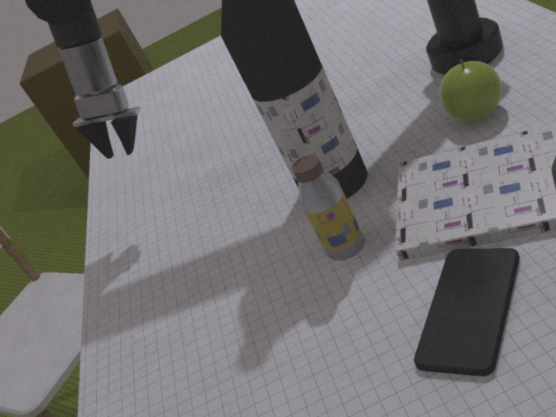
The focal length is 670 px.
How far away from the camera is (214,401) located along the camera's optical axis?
644mm

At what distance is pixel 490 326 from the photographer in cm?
56.6

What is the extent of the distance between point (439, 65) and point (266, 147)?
273 millimetres

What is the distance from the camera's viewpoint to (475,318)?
580 millimetres

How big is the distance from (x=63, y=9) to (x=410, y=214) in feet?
1.562

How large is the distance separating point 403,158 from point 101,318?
423mm

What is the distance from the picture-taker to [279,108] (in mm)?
739

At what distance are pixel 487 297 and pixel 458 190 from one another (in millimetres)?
155

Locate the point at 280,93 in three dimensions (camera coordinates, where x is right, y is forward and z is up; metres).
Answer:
(0.003, 0.727, 0.124)

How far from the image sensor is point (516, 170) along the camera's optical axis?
27.47 inches

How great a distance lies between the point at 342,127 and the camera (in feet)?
2.552

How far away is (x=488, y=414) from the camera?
1.685ft

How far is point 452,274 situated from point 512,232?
0.072 metres

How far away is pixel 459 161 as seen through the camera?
29.50 inches

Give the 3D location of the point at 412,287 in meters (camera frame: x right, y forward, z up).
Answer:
(0.131, 0.651, -0.077)

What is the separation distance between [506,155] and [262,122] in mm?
443

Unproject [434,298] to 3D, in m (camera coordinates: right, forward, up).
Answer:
(0.145, 0.617, -0.083)

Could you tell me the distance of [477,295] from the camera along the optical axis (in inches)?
23.53
